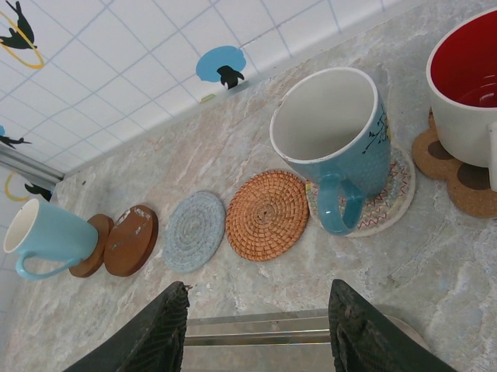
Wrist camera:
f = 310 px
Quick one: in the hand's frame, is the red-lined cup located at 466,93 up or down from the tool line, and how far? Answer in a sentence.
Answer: In the gripper frame, the vertical correction needed to align with the red-lined cup located at 466,93 is 3.2 cm up.
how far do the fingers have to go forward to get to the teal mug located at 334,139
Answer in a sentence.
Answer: The approach-axis offset between the TCP and the teal mug located at 334,139 is 19.8 cm.
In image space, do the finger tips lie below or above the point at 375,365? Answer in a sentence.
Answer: In the 2D image, the finger tips are above the point at 375,365.
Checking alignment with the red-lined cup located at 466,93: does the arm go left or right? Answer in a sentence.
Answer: With respect to the fingers, the red-lined cup located at 466,93 is located on the right.
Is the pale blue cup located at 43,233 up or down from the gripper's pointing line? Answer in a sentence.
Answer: For pointing at the pale blue cup located at 43,233, the required vertical shift in the gripper's own frame is down.
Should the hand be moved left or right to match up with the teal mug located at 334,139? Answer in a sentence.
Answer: For alignment with the teal mug located at 334,139, the direction of travel is right.
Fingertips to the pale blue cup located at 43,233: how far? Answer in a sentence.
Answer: From the end effector fingertips to the pale blue cup located at 43,233 it is 44.2 cm.
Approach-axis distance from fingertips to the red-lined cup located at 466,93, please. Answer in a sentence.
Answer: The approach-axis offset between the TCP and the red-lined cup located at 466,93 is 19.8 cm.
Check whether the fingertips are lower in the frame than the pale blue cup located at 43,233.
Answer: Yes.
